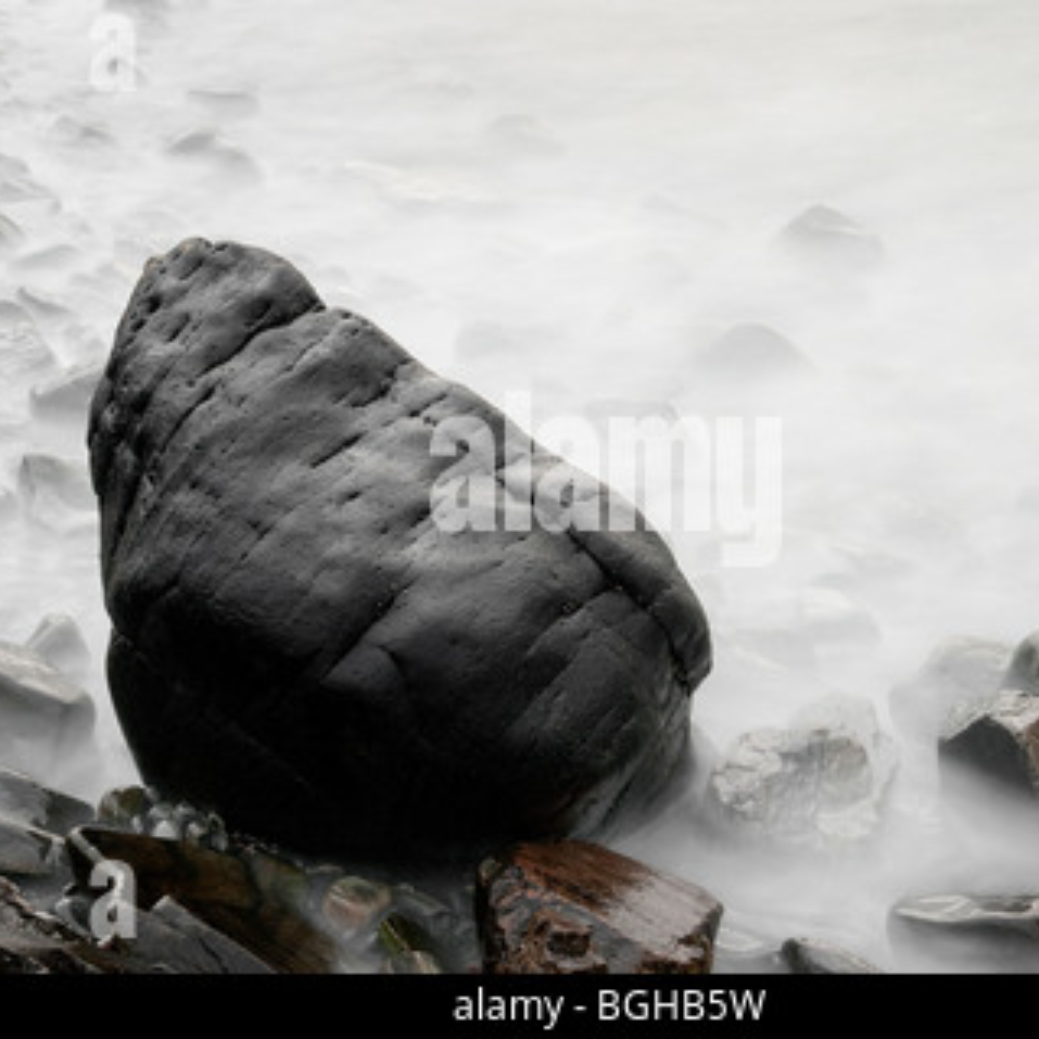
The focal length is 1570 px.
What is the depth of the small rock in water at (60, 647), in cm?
564.5
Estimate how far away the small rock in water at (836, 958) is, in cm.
427.0
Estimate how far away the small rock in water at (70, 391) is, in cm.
734.0
